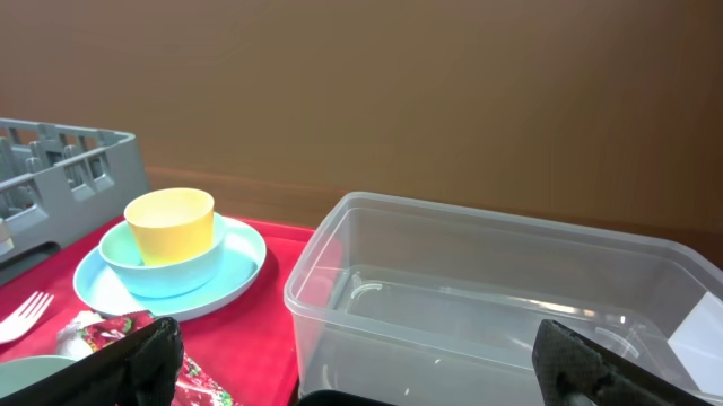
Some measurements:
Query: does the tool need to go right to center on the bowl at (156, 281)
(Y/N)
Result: N
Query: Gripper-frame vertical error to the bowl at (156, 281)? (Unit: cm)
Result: 12.8 down
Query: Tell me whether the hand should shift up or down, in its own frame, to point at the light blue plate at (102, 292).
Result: down
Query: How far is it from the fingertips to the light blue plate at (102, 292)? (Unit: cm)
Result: 36.0
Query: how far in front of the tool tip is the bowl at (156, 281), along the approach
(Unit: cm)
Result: 19.3
